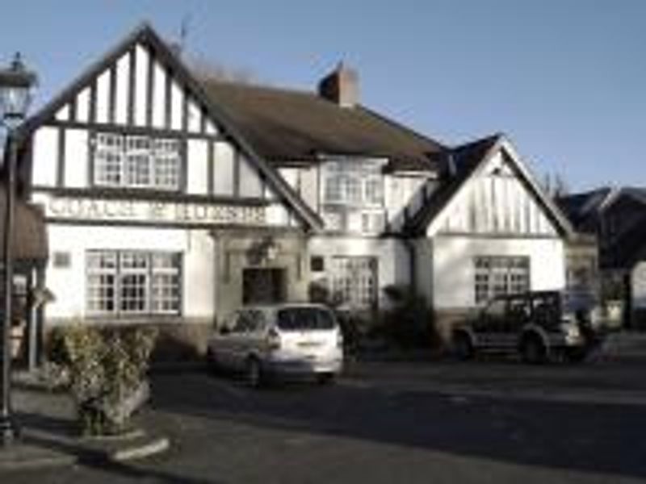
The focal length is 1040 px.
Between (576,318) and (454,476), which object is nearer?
(454,476)

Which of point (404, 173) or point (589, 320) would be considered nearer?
point (589, 320)

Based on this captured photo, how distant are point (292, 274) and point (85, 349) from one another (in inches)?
589

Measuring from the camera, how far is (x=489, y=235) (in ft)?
105

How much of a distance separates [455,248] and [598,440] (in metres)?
18.2

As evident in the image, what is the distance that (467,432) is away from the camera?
14172 millimetres

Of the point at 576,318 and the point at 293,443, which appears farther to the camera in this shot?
the point at 576,318

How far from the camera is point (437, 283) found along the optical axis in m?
31.0

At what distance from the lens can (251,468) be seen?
11.6 meters

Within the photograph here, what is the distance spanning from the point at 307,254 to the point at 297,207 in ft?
4.68

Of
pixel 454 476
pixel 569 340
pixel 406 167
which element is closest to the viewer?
pixel 454 476

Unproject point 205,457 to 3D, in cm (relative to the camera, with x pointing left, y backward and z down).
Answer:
(140, -1241, 257)

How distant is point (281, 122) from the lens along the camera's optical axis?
32.6 metres

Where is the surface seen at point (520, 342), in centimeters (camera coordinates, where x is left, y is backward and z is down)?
(-501, -2653, 255)

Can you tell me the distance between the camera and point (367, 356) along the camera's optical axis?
94.5 feet

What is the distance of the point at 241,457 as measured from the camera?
12344mm

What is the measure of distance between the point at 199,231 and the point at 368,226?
20.1ft

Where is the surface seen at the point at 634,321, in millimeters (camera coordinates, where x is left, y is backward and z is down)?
(-12860, -43156, 3286)

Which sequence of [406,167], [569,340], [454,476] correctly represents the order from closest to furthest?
[454,476] → [569,340] → [406,167]

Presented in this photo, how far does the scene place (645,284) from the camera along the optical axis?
4484 centimetres

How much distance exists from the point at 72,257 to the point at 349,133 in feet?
36.9

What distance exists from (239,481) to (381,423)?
467 cm

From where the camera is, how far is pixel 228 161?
89.8 ft
